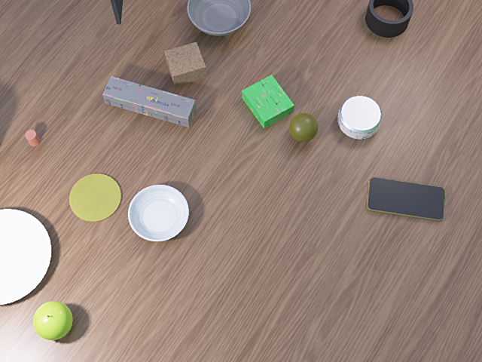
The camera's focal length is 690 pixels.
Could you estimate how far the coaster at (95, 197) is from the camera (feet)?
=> Around 4.3 ft.
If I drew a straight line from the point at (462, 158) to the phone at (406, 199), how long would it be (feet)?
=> Somewhere around 0.5 ft.
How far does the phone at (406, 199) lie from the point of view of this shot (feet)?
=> It's 4.3 ft away.
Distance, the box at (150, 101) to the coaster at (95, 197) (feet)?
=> Roughly 0.7 ft.
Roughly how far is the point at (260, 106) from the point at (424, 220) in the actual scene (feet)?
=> I'd say 1.3 ft.
